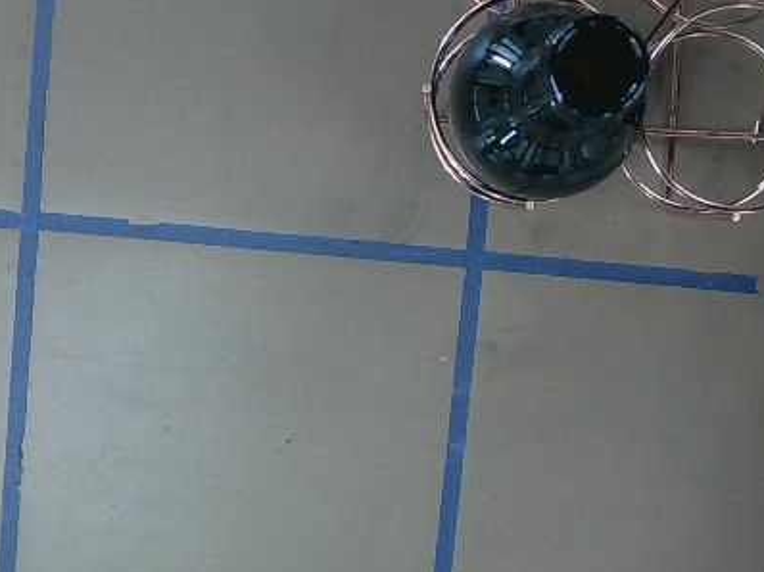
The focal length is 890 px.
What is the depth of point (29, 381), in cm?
49.3
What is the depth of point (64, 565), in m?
0.500
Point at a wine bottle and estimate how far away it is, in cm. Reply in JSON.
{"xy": [549, 81], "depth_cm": 22.8}
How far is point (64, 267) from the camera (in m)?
0.489
